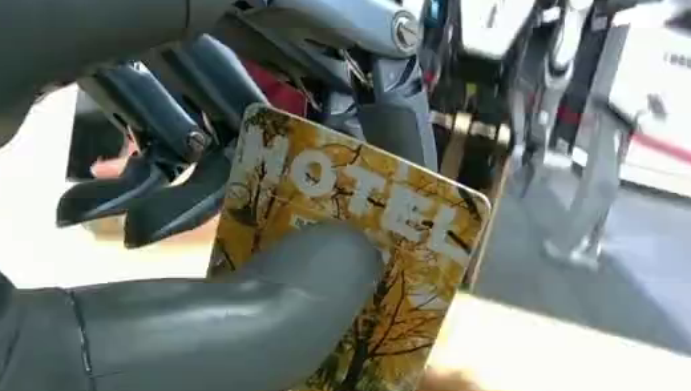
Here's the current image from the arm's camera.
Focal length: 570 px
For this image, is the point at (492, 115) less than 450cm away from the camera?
Yes.
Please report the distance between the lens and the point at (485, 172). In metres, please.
2.165
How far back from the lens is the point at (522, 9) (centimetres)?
184.4
